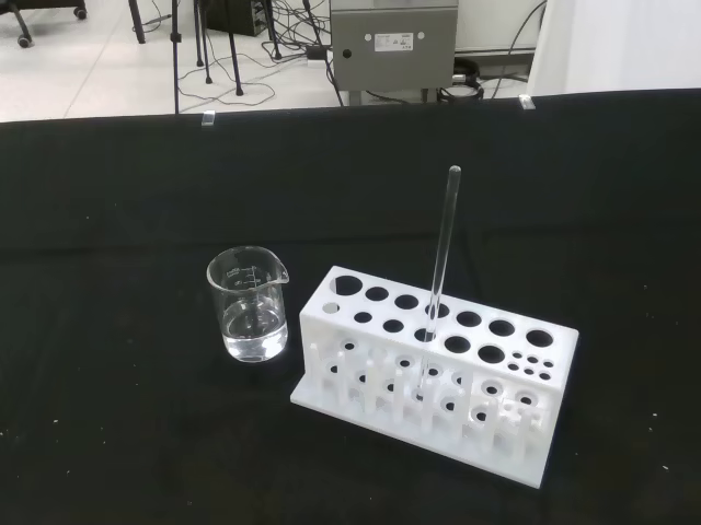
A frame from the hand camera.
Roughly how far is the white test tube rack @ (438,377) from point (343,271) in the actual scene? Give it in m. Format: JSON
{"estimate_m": 0.137}
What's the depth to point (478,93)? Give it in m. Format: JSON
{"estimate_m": 2.700}
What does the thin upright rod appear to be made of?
Clear glass
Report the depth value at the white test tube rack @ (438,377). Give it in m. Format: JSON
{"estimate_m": 0.563}
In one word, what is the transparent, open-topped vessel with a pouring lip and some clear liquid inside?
Beaker
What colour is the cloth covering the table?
The cloth covering the table is black.
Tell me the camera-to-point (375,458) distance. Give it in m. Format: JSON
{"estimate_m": 0.574}
